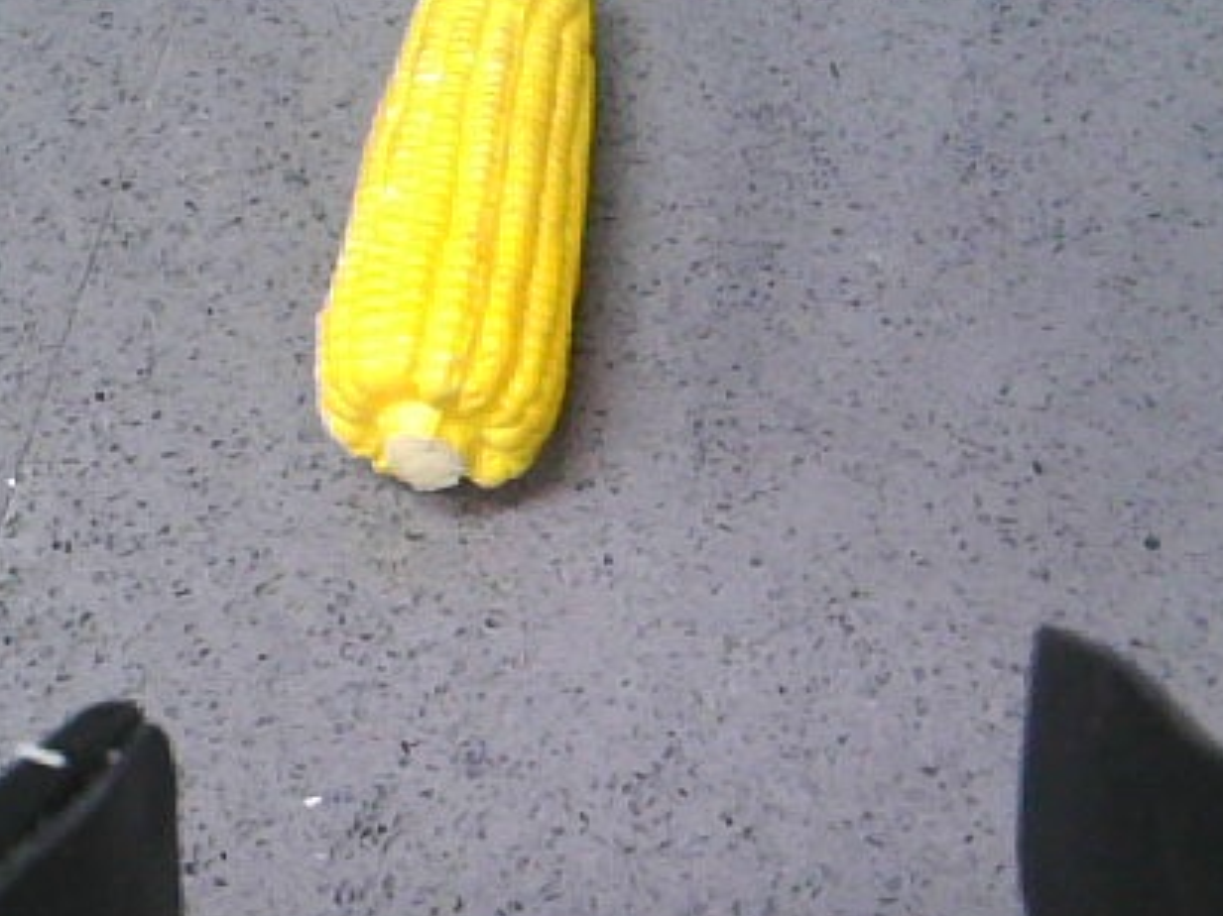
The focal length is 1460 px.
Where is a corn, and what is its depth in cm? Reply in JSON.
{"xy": [453, 284], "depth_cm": 28.3}
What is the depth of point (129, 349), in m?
0.326
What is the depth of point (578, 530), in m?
0.303
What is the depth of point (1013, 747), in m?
0.279
